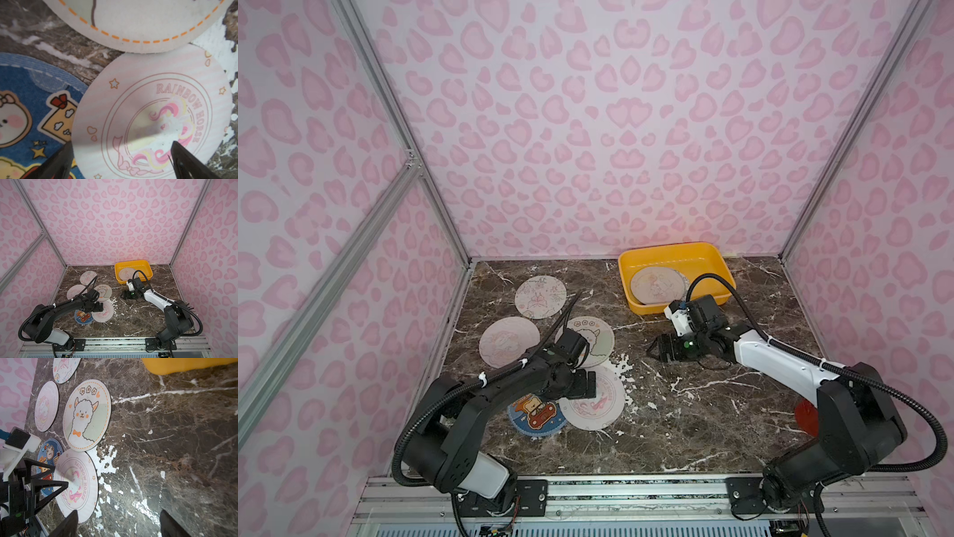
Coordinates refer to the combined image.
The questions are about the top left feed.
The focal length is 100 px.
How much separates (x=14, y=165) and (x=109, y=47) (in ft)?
0.432

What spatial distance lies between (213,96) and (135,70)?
0.091 metres

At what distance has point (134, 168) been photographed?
117mm

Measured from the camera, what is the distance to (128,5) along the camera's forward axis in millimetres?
70

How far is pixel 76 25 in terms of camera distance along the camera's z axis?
7.0 centimetres

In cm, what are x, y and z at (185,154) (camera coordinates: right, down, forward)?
(5.0, 4.6, 7.3)

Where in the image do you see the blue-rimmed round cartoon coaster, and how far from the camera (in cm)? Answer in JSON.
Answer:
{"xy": [21, 108], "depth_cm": 8.2}

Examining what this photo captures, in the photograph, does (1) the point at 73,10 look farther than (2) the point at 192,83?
No

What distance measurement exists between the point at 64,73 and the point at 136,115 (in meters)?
0.071

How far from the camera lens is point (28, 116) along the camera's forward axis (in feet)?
0.277

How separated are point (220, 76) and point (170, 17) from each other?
0.076m

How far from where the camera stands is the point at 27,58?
73mm

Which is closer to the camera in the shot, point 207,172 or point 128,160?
point 207,172

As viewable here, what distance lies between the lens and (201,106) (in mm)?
105

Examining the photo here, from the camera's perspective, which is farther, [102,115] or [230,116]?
[230,116]

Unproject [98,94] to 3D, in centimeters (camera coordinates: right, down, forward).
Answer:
(-1.7, 0.4, 8.7)

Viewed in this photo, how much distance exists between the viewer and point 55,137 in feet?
0.305

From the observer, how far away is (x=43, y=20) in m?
0.069
